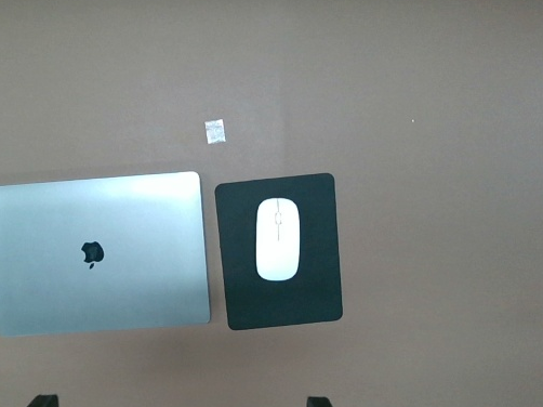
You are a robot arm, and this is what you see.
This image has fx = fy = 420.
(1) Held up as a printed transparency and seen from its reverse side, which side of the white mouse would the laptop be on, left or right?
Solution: right
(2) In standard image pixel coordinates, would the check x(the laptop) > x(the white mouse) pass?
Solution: no
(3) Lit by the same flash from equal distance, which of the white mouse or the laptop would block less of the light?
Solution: the white mouse
